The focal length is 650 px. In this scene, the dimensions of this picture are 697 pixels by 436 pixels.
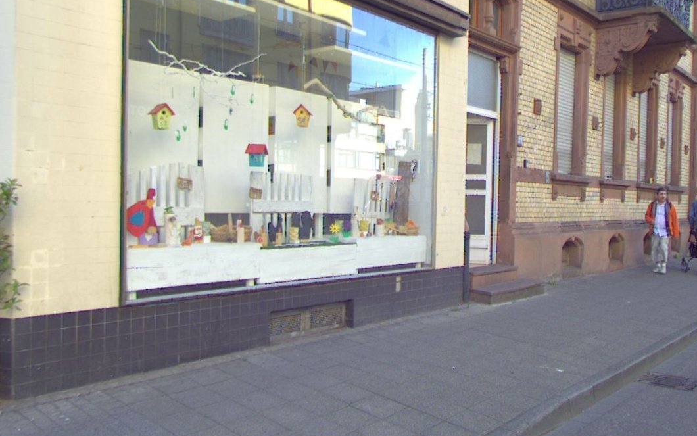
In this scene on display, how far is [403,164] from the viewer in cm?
772

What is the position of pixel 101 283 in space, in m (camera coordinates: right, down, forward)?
(-1.73, 0.44, 4.59)

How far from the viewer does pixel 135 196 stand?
17.5 feet

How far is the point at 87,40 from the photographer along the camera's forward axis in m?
4.45

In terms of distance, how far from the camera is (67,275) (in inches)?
173

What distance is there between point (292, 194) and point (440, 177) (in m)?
1.98

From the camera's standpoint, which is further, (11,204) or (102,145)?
(102,145)

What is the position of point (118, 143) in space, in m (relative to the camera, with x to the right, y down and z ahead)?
(-1.92, -0.60, 5.45)

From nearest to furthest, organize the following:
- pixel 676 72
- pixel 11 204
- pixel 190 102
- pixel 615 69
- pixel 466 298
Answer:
pixel 11 204, pixel 190 102, pixel 466 298, pixel 615 69, pixel 676 72

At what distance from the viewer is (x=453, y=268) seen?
8.02m

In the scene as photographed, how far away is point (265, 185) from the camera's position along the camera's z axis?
642 cm

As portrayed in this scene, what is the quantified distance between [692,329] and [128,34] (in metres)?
6.86

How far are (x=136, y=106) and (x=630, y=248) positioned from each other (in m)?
11.0

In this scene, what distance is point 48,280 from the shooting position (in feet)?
14.1

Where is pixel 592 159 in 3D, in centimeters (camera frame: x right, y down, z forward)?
(447, -103, 1193)

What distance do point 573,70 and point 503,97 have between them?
2746 millimetres

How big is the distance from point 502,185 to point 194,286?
18.4 feet

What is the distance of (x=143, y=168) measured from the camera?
540 centimetres

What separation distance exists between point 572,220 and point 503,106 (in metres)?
2.77

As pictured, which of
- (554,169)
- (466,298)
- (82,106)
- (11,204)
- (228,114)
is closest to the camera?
(11,204)

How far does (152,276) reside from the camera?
4934 mm

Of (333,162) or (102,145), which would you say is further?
(333,162)

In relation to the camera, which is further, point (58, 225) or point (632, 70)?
point (632, 70)
